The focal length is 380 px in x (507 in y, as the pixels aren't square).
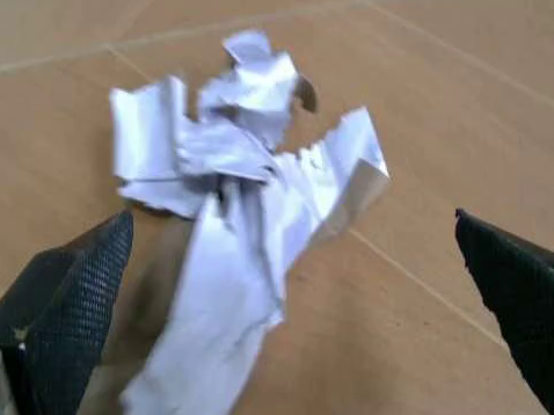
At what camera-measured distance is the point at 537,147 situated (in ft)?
0.87

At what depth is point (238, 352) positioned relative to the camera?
175 millimetres

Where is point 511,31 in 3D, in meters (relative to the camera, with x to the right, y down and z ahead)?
(0.186, -0.104, 0.306)

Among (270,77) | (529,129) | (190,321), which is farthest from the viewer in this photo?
(529,129)

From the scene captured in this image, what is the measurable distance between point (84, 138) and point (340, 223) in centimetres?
18.2

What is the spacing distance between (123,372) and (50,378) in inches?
4.68

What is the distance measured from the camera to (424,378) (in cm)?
20.6

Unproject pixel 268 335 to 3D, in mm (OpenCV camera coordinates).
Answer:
(-5, 54, 210)

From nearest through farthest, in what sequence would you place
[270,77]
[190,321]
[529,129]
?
[190,321] → [270,77] → [529,129]

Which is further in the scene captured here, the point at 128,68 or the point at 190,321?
the point at 128,68

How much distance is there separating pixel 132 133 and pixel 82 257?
0.14 metres

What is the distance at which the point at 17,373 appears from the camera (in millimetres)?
67

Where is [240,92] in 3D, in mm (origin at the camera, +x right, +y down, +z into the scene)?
(-22, -51, 221)

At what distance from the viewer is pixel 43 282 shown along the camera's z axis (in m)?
0.08

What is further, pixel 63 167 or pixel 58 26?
pixel 58 26

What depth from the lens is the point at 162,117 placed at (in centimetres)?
22.4

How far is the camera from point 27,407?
0.07m

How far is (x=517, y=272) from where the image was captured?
0.10m

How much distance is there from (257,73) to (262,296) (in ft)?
0.33

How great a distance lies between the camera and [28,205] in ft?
0.77

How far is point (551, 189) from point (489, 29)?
4.38 inches
